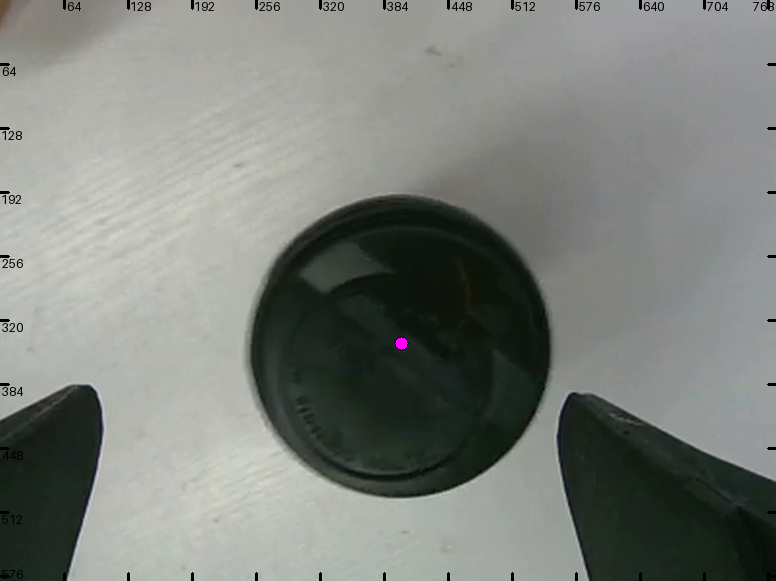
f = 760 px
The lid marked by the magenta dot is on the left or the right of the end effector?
right
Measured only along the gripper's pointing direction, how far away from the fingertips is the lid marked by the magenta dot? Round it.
5 cm
